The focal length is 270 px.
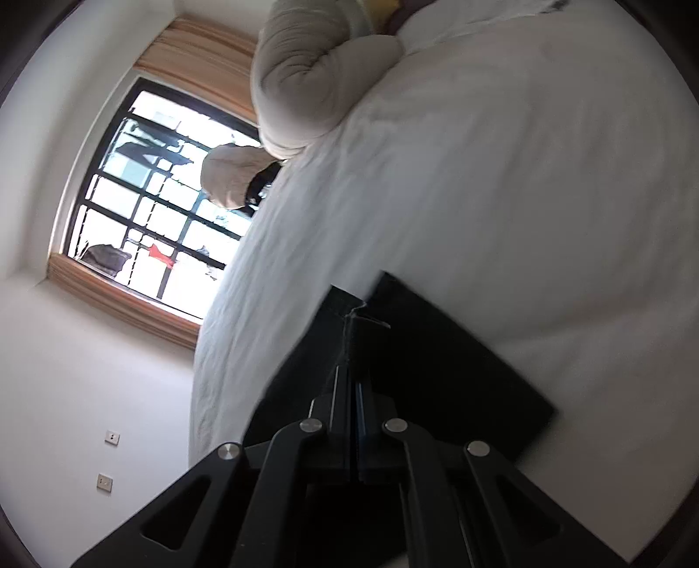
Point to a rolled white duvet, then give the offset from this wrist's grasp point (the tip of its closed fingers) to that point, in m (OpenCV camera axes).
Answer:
(315,78), offset (-0.106, -0.705, 0.476)

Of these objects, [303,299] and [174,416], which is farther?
[174,416]

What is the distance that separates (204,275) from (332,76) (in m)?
3.15

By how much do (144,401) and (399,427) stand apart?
237.6 centimetres

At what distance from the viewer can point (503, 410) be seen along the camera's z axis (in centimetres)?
11.2

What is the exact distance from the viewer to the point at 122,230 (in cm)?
247.8

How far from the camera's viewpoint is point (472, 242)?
0.18m

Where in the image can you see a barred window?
[161, 209]

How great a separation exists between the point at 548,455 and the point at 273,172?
248.2 cm

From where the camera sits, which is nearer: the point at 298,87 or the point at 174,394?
the point at 298,87

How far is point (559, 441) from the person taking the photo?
0.09m

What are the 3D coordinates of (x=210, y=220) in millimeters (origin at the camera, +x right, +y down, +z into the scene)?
(-1764, -1037, 3007)

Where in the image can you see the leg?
(441, 385)

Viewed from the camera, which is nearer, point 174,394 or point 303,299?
point 303,299

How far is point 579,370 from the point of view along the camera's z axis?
0.10m

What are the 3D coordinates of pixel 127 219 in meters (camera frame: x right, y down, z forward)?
(-2.815, -1.058, 2.470)

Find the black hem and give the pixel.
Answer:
[349, 315]

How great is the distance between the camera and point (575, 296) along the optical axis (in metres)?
0.11

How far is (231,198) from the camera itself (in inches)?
79.75

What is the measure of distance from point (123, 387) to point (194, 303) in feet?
5.69

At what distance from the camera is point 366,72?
24.50 inches
